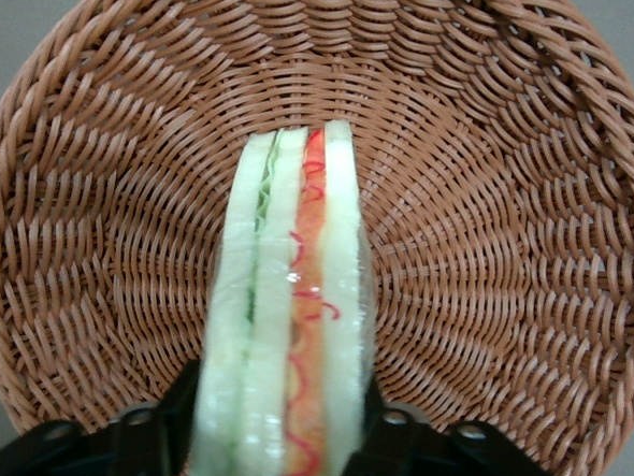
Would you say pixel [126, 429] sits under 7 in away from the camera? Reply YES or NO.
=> YES.
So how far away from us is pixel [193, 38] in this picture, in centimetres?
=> 17.7 cm.
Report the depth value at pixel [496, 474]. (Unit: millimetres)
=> 90 mm.
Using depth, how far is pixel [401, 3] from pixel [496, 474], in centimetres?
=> 16.5 cm.
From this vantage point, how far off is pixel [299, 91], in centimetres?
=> 20.0 cm.
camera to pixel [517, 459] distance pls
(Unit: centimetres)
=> 9.5 cm.
